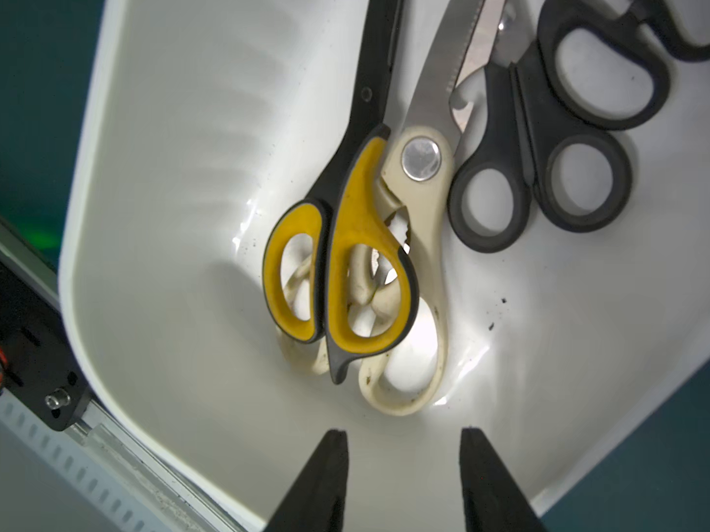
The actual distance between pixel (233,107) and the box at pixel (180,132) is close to 1 inch.
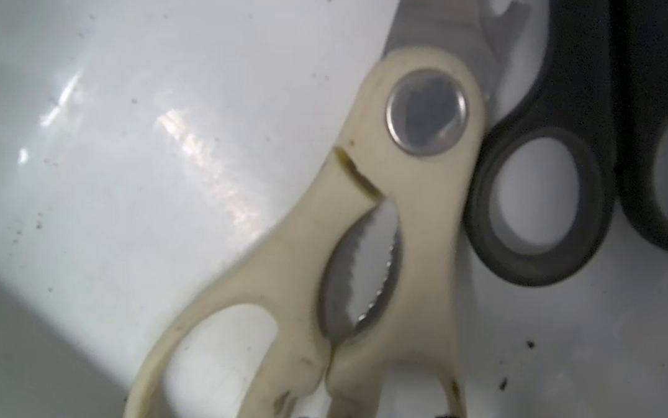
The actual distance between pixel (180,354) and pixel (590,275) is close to 4 inches.
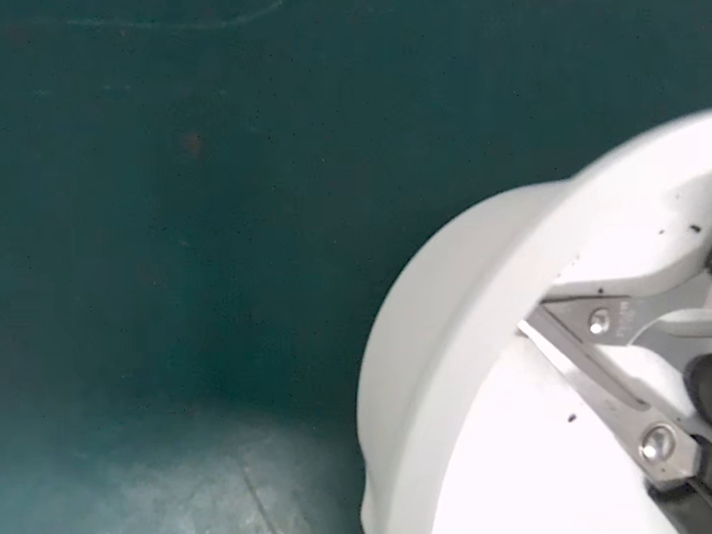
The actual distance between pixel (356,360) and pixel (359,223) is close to 1 inch.
